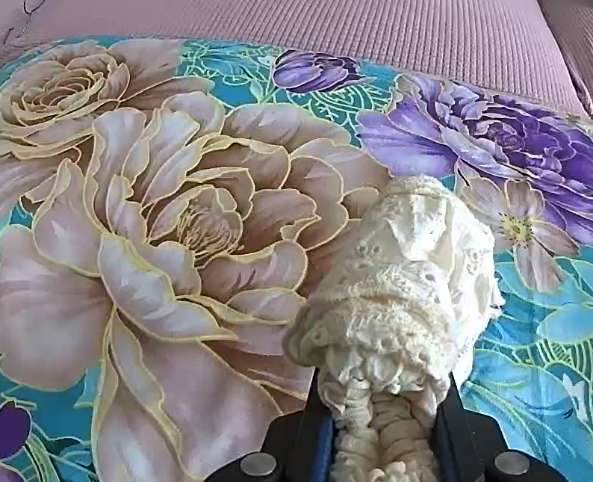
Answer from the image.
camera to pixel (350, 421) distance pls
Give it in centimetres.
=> Roughly 9.1 centimetres from the viewpoint.
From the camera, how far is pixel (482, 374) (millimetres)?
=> About 208 millimetres from the camera.
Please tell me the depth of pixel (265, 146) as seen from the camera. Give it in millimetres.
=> Roughly 308 millimetres from the viewpoint.
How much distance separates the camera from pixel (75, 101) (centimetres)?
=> It's roughly 34.2 centimetres from the lens.
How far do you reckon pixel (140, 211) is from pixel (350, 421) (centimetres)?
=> They're about 21.8 centimetres apart.
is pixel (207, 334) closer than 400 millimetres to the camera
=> yes
